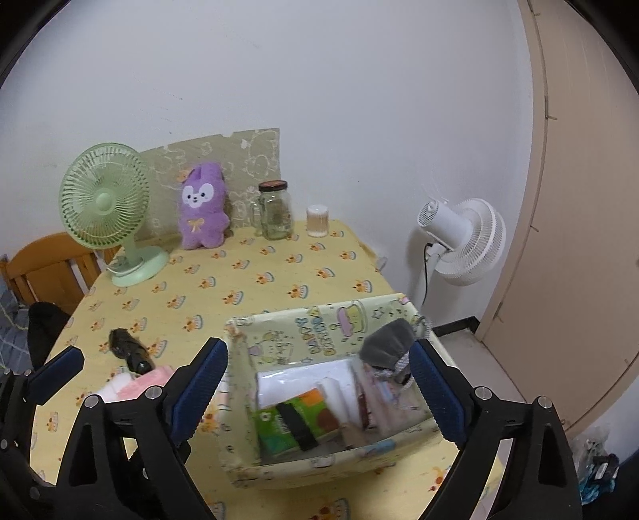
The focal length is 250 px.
farther object (the green packet @ (271, 432) | the yellow tablecloth @ (260, 280)) = yellow tablecloth
camera range to the spot at pixel (116, 224) (centimeters) = 36
the green packet @ (271, 432) ↔ the spot at pixel (116, 224) distance (centimeters) = 47
dist the spot at pixel (282, 114) to the patterned fabric storage box @ (320, 320) (centimeters) = 57
straight-line distance the yellow tablecloth @ (260, 280) to the spot at pixel (155, 273) (centimeters) = 28
